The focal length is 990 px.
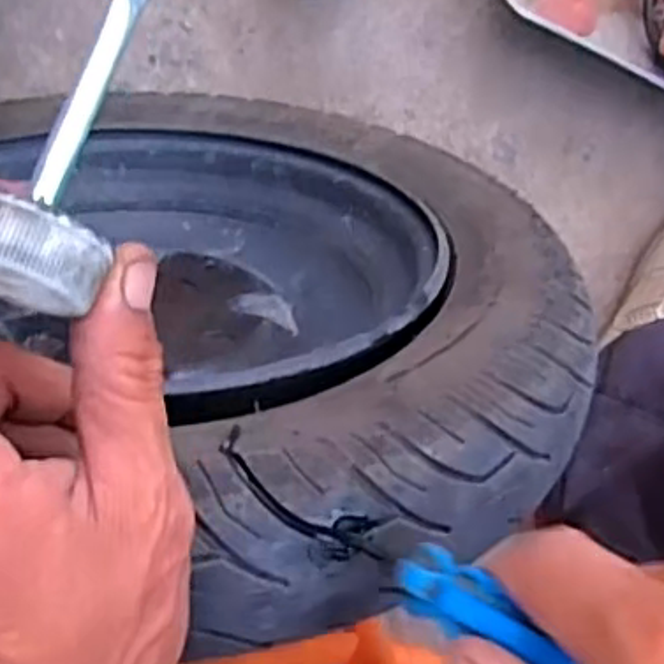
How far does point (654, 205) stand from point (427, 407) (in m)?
0.400

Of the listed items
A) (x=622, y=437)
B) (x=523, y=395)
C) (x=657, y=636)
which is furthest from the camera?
(x=622, y=437)

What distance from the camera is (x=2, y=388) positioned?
0.252 meters

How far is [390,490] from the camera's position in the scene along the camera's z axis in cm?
29.4

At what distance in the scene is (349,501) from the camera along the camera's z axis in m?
0.287

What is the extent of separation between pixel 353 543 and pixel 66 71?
42.2cm

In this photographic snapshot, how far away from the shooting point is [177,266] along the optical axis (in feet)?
1.559

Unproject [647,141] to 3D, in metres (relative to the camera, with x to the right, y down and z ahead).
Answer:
(0.208, -0.126, 0.653)

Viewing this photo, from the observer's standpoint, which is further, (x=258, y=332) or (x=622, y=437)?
(x=622, y=437)

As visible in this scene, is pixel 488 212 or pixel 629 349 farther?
pixel 629 349

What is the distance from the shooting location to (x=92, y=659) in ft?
0.724

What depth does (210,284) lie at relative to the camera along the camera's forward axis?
46.6cm

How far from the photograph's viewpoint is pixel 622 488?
53.3 cm

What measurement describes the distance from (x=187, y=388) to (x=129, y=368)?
0.287 feet

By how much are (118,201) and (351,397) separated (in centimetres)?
26.4

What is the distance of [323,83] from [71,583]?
1.506ft

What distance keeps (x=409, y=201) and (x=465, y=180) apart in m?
0.035

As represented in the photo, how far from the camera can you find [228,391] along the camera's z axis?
320mm

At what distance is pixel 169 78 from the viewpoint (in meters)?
0.605

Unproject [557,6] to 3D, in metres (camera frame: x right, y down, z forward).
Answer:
(0.144, -0.209, 0.628)

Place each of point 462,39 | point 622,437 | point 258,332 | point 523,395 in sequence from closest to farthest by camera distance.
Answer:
point 523,395 → point 258,332 → point 622,437 → point 462,39

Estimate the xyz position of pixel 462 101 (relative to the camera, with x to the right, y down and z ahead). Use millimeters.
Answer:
(84, -149, 634)

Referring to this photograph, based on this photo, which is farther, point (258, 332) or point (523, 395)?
point (258, 332)
